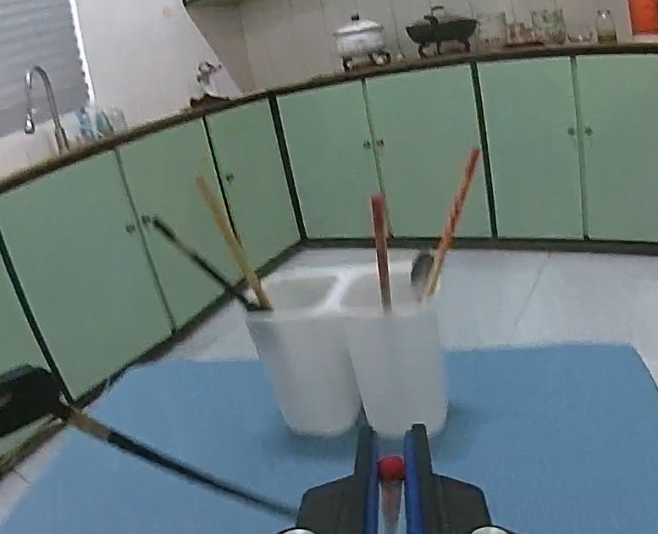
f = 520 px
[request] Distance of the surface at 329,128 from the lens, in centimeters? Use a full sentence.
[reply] In this image, the depth of the surface at 329,128 is roughly 216.6 cm.
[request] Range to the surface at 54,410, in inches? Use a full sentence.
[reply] Looking through the camera, the surface at 54,410 is about 6.5 in away.
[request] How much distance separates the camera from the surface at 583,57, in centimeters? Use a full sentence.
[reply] Along the camera's viewing axis, the surface at 583,57 is 150.3 cm out.
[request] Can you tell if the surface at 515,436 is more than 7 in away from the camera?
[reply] yes
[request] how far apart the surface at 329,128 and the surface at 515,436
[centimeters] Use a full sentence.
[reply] The segment joining the surface at 329,128 and the surface at 515,436 has a length of 194.8 cm.
